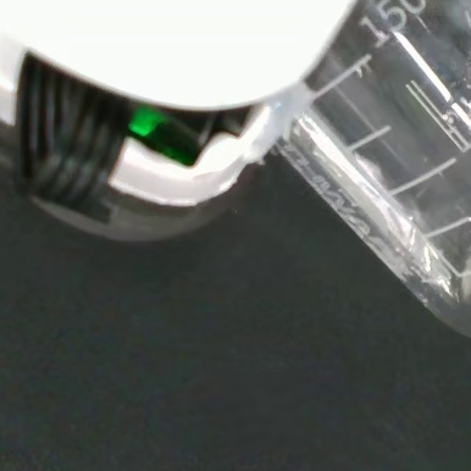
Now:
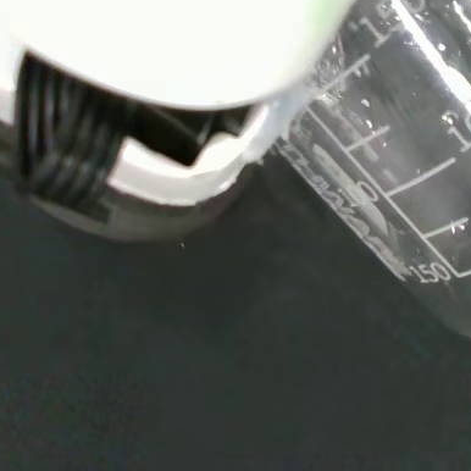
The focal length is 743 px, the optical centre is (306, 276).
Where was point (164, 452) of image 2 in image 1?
[98, 418]
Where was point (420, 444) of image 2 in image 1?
[368, 405]
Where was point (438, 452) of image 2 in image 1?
[386, 412]
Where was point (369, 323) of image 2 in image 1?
[320, 280]
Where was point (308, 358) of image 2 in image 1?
[255, 316]
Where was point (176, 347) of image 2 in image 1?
[112, 304]
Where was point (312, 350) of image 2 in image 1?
[260, 308]
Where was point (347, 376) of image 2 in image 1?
[296, 335]
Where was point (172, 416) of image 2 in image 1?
[108, 380]
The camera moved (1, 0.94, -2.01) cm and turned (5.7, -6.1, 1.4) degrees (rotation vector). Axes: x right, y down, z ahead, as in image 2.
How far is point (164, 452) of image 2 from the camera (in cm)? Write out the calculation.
Same point in image 1: (98, 418)
Lens distortion: small
Without the rotation = (98, 418) rotated by (-5.7, 6.1, -1.4) degrees = (182, 496)
Parallax in y = 496 - 452 = 44 px
Pixels from centre = 496 - 276 = 220 px
Depth = (focal length * move down - pixels from centre * move ahead) / parallax = (743 * 0.94 - 220 * (-2.01)) / 44 = (698.42 - (-442.2)) / 44 = 1140.62 / 44 = 25.9 cm
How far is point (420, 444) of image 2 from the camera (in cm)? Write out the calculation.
Same point in image 1: (368, 405)
Lens distortion: small
Without the rotation = (368, 405) rotated by (-5.7, 6.1, -1.4) degrees = (455, 483)
Parallax in y = 483 - 444 = 39 px
Pixels from centre = 483 - 276 = 207 px
Depth = (focal length * move down - pixels from centre * move ahead) / parallax = (743 * 0.94 - 207 * (-2.01)) / 39 = (698.42 - (-416.07)) / 39 = 1114.49 / 39 = 28.6 cm
